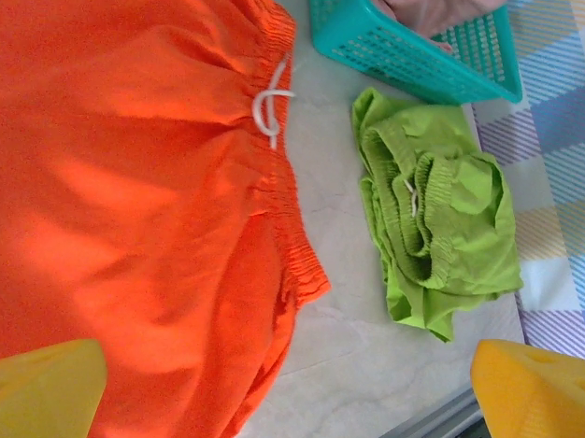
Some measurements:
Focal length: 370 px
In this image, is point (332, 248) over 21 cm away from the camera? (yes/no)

Yes.

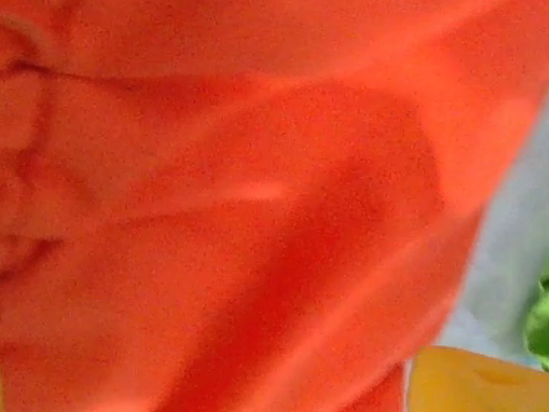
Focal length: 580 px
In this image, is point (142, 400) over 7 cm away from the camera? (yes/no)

Yes.

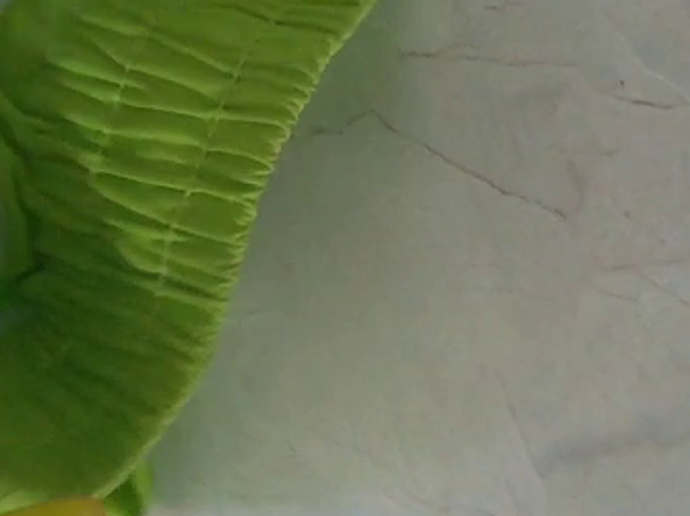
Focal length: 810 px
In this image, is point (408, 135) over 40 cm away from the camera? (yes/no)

No.

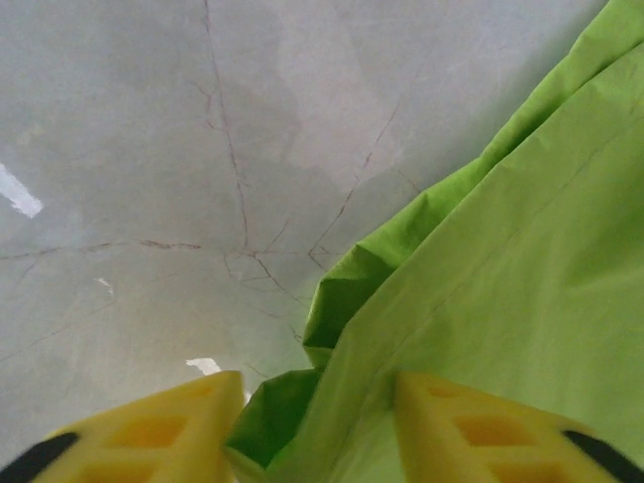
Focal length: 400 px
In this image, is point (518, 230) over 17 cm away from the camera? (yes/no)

No.

